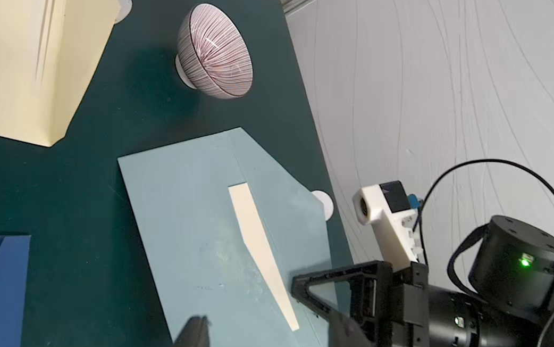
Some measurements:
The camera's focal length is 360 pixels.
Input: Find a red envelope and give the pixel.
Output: No red envelope visible
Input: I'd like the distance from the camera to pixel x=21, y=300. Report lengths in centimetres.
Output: 23.8cm
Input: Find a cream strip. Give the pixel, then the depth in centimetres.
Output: x=259, y=245, 34.5cm
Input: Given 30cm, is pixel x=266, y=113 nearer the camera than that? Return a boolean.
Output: False
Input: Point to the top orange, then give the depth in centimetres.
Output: Not visible
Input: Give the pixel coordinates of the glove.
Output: No glove visible
